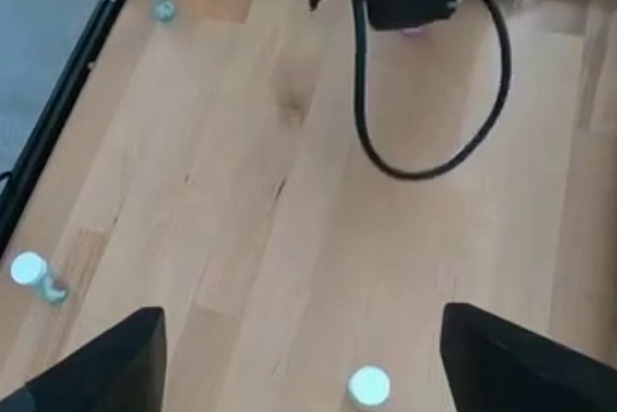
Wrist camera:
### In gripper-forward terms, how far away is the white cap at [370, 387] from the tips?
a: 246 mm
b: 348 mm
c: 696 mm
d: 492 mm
a

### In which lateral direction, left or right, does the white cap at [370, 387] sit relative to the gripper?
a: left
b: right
b

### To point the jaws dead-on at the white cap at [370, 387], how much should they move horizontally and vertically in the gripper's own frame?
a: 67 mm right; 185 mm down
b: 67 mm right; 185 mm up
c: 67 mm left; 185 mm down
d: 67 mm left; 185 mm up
a

